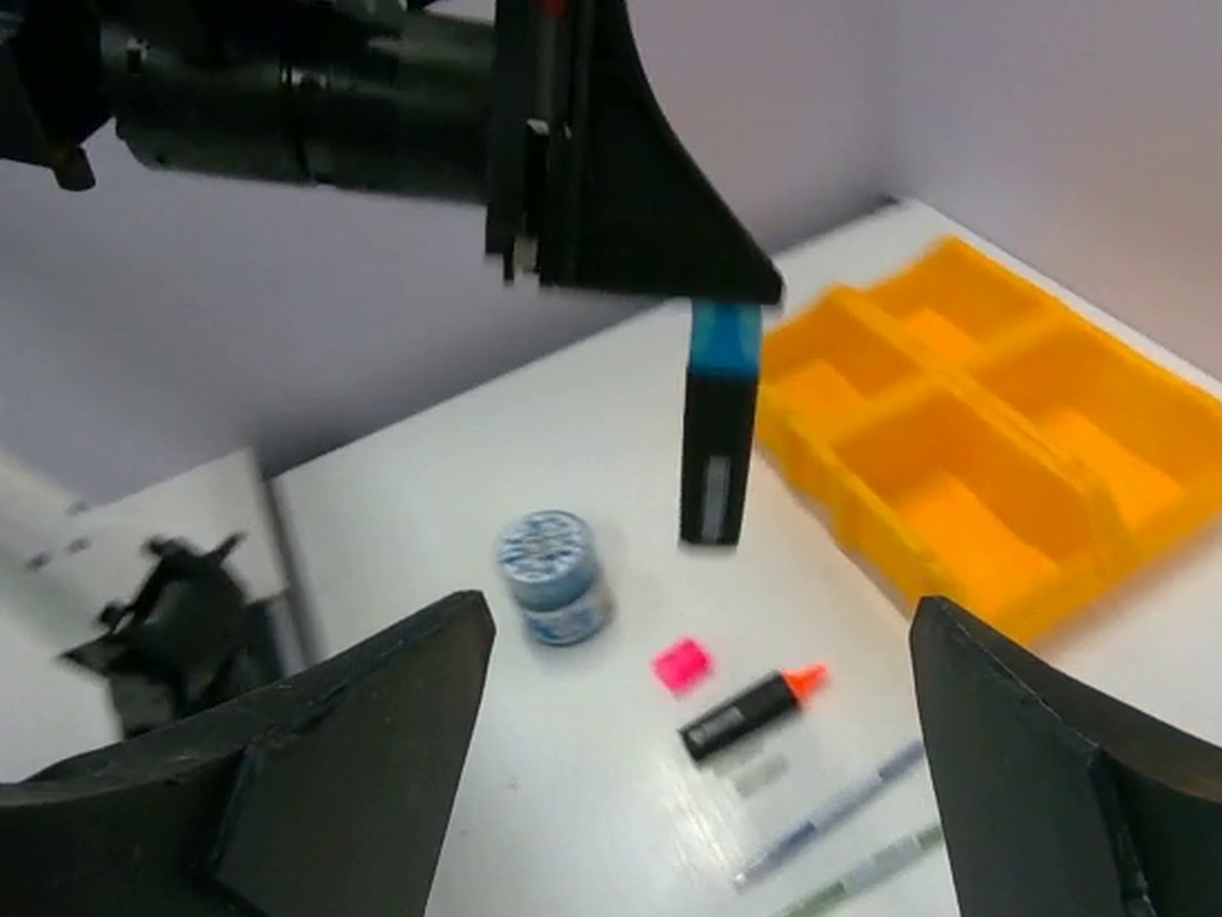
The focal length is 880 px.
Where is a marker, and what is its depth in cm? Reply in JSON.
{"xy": [782, 693], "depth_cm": 53.8}
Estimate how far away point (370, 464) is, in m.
0.76
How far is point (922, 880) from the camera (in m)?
0.47
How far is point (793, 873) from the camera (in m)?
0.48
